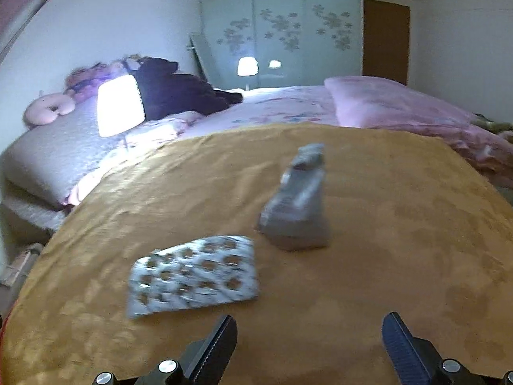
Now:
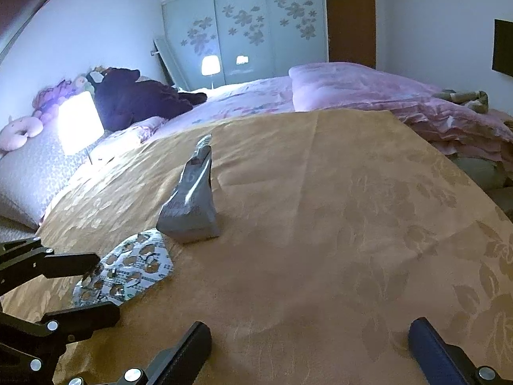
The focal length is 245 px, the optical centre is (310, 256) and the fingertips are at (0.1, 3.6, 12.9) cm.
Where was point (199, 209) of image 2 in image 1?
[315, 217]
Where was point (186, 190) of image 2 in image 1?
[294, 195]
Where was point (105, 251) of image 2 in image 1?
[180, 242]
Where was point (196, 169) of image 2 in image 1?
[302, 175]
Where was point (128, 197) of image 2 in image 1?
[198, 190]
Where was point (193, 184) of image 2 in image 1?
[302, 190]
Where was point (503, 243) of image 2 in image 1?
out of view
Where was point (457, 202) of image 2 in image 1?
out of view
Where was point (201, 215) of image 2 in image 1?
[317, 223]
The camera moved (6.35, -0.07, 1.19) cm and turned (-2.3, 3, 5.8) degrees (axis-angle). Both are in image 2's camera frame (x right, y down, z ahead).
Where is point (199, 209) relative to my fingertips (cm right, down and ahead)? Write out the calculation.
Match in image 1: (315, 217)
Lens distortion: too large to triangulate
Depth ≈ 14.4 cm
Right of the camera ≈ -7.2 cm
Down from the camera ≈ -3.0 cm
Offset = (right, down, depth) - fingertips = (-7.2, -3.0, 14.4) - (0.1, 3.6, 12.9) = (-7.3, -6.6, 1.5) cm
Between the fingers? no
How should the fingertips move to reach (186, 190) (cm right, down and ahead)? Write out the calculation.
Match in image 1: (294, 195)
Lens distortion: too large to triangulate
Depth ≈ 14.6 cm
Right of the camera ≈ -8.4 cm
Down from the camera ≈ -4.5 cm
Offset = (right, down, depth) - fingertips = (-8.4, -4.5, 14.6) - (0.1, 3.6, 12.9) = (-8.5, -8.1, 1.7) cm
Between the fingers? no
